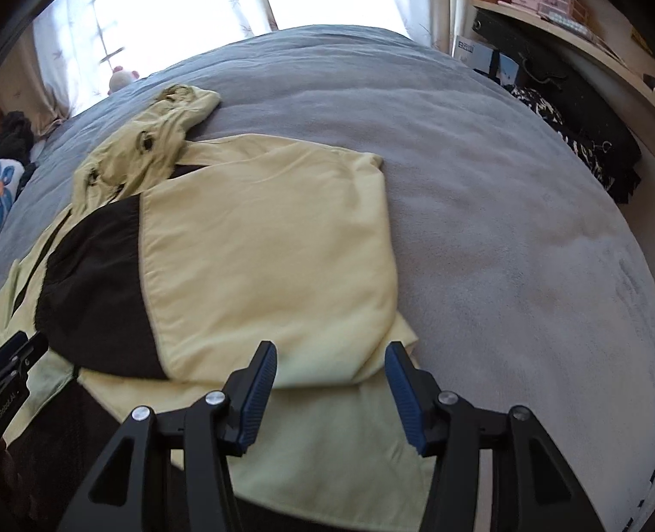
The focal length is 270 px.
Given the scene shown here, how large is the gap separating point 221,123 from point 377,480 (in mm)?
415

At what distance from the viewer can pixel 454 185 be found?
0.231 metres

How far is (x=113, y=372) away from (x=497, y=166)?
0.427 metres

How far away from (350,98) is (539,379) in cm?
40.0

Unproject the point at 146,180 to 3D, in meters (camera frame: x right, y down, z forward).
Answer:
(-0.216, -0.105, 0.248)

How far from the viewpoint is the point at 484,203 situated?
217 mm

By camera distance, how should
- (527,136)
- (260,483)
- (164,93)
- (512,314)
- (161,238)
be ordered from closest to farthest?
(260,483), (512,314), (161,238), (527,136), (164,93)

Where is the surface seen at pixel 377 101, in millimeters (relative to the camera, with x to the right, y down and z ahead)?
(72, -242, 324)

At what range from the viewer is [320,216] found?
190 mm

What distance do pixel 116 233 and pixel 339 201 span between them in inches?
8.90

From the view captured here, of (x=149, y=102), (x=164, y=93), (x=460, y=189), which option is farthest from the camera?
(x=149, y=102)

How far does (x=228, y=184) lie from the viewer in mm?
225

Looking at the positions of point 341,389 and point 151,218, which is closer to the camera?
point 341,389

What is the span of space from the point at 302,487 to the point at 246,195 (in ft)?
0.713

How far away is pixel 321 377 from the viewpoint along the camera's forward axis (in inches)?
5.17

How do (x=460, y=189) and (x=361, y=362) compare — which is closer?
(x=361, y=362)

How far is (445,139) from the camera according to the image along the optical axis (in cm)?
27.4

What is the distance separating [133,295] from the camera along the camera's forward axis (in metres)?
0.174

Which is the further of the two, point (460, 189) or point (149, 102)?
point (149, 102)

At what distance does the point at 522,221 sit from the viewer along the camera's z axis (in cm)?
20.4

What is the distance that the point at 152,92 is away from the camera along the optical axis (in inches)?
17.65

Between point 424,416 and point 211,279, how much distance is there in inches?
6.40

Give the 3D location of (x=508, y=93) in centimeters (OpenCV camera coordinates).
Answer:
(40.1, -39.3, 38.5)
